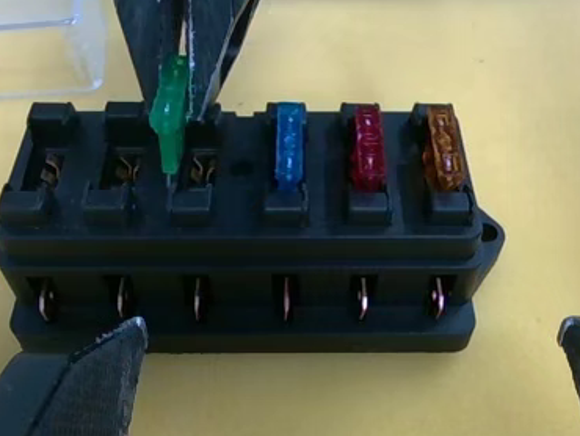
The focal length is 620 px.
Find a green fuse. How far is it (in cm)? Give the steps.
Location: (168, 105)
Edges: (163, 171), (171, 58)
Apparent size = sqrt((171 - 163)^2 + (171 - 58)^2) = 113 px
Physical size ≈ 2.0 cm
Depth = focal length * physical size / apparent size = 620 * 2.0 / 113 = 11.0 cm
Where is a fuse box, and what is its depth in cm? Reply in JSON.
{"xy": [304, 231], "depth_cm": 11.3}
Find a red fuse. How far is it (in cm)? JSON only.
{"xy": [367, 173], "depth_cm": 11.4}
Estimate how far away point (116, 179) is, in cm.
12.3
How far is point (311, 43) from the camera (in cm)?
19.0
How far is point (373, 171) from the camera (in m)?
0.114
